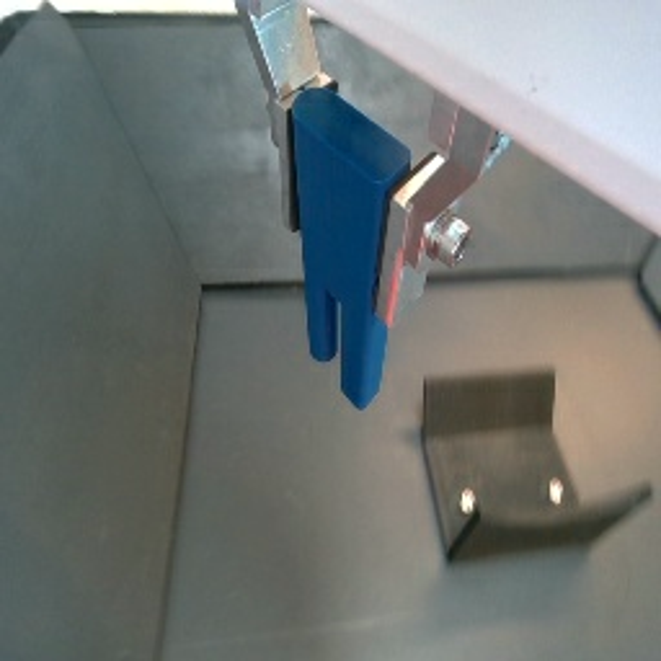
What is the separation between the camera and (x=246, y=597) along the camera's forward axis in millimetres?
289

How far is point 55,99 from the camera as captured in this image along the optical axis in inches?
13.66

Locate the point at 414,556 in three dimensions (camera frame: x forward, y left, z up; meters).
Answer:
(0.308, -0.070, -0.128)

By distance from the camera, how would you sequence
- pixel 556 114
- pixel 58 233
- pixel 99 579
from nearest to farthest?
pixel 556 114, pixel 99 579, pixel 58 233

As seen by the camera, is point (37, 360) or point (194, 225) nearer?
point (37, 360)

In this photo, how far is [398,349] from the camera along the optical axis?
40.4 cm

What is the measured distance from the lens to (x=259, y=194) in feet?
1.38

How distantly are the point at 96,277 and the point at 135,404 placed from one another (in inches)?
3.27

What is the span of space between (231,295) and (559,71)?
1.285 ft

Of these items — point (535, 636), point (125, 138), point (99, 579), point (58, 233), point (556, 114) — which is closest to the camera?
point (556, 114)

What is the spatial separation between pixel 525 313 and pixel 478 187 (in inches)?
4.54

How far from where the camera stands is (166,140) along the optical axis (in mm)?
407

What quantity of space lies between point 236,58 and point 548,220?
365mm

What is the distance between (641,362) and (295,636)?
0.39m

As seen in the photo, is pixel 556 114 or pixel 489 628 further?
pixel 489 628

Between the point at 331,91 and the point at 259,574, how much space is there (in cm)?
26.1

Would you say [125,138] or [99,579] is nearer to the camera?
[99,579]

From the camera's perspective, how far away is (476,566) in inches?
12.05

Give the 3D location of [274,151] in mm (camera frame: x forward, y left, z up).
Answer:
(419, 50, 142)

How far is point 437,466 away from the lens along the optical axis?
337mm

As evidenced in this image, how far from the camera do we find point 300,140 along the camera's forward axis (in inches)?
4.82

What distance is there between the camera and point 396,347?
0.41m

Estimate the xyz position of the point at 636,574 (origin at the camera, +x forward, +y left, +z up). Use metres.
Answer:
(0.308, -0.241, -0.139)
